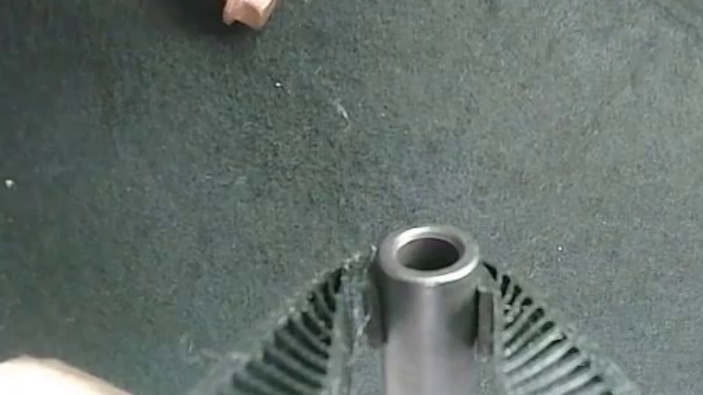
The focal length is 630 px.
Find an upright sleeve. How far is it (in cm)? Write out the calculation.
Pixel: (429, 352)
Endpoints: (382, 325), (476, 325)
Apparent size = 476 - 382 = 94 px
Real size ≈ 1.8 cm
Depth = focal length * real size / apparent size = 630 * 1.8 / 94 = 12.1 cm
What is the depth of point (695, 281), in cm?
25.4
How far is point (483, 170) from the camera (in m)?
0.217
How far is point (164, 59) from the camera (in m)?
0.179
